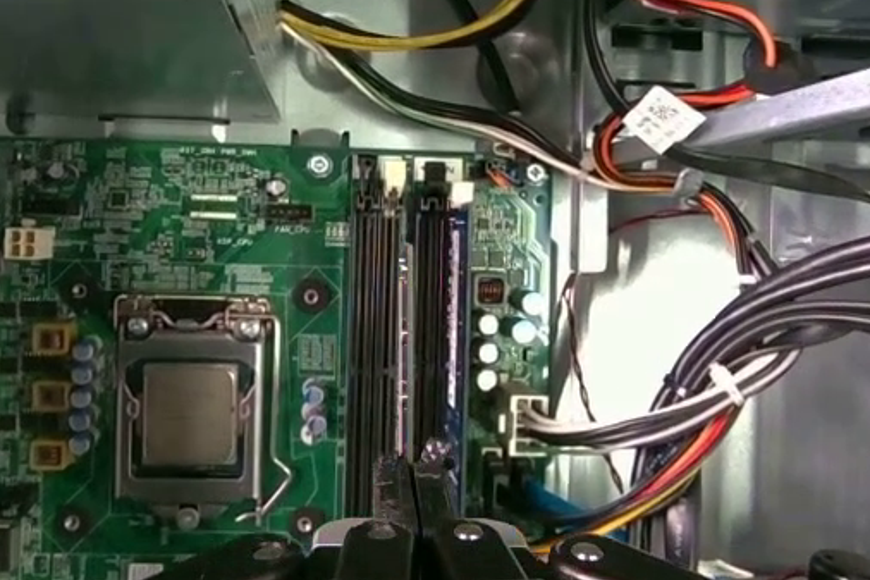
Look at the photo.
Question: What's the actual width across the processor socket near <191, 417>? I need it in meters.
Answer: My estimate is 0.030 m.

